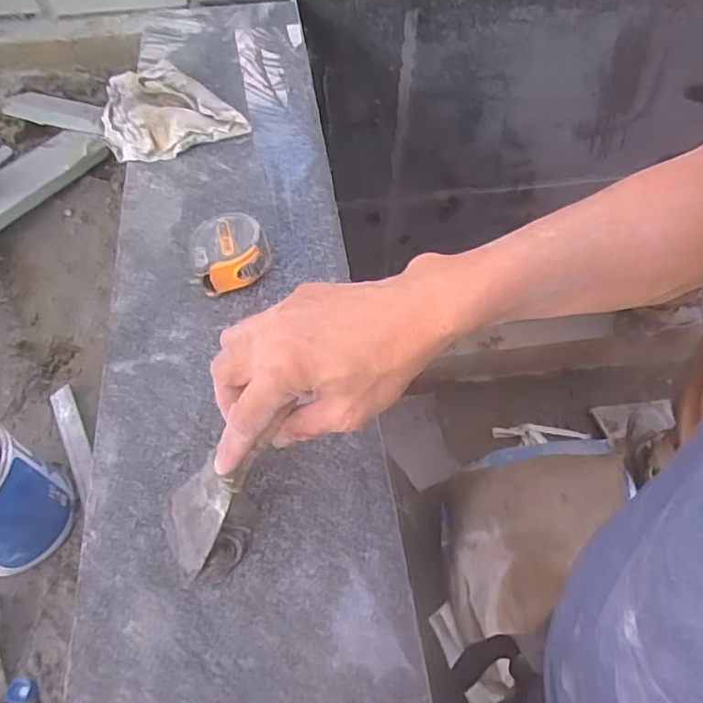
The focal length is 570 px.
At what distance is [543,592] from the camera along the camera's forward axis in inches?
51.12

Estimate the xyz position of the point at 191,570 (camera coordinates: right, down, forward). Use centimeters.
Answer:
(-10.6, 14.5, 37.7)

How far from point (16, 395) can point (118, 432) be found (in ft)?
0.776

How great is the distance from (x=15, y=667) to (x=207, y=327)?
314 mm

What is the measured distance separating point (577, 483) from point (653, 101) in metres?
0.871

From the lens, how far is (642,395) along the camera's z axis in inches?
77.96

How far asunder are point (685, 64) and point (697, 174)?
1.000 m

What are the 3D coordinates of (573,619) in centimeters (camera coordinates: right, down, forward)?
(14.5, 17.5, 37.1)

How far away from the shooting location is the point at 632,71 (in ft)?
3.585

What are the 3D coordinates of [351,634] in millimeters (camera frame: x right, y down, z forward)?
(0, 185, 371)

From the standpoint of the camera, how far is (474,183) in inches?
48.73

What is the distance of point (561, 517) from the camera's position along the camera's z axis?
1338mm

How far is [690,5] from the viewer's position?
1.012 meters

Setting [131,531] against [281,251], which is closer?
[131,531]

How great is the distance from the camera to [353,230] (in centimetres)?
124.4

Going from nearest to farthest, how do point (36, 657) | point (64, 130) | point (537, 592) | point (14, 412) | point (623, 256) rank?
point (623, 256) < point (36, 657) < point (14, 412) < point (64, 130) < point (537, 592)

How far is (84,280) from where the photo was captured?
71.8cm

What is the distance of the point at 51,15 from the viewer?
2.930 ft

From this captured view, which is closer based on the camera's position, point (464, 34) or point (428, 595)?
point (464, 34)

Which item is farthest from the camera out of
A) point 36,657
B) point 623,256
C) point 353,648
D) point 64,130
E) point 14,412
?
point 64,130

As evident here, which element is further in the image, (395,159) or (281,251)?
(395,159)

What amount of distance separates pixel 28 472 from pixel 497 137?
3.441 ft

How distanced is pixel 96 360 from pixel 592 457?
1211 millimetres
